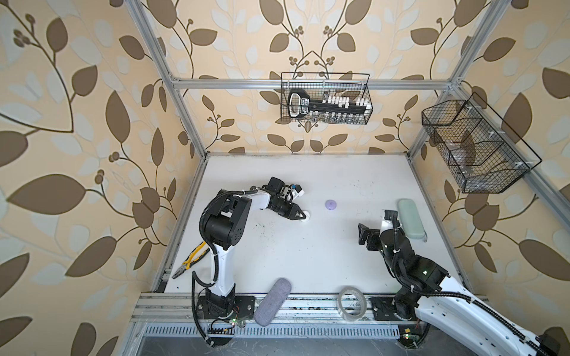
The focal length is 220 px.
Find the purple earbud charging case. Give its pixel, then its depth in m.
(330, 204), 1.000 m
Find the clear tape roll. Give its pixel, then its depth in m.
(346, 316), 0.709 m
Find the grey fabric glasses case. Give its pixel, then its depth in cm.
(278, 292), 75.2 cm
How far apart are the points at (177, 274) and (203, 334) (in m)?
0.233
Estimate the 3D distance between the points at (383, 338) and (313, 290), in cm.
25.8
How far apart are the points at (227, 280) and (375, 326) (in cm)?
51.3
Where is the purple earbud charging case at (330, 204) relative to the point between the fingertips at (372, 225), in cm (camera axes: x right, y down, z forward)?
-11.5, -4.6, 20.9
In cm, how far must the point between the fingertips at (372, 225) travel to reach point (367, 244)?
11.0
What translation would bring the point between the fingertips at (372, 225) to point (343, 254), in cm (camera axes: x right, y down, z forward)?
-8.6, 14.1, 9.2
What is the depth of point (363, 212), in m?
0.998
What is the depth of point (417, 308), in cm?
62.0
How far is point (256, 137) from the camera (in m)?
1.182
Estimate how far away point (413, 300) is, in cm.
63.8
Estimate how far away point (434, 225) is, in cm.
95.5
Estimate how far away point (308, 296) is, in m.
0.779
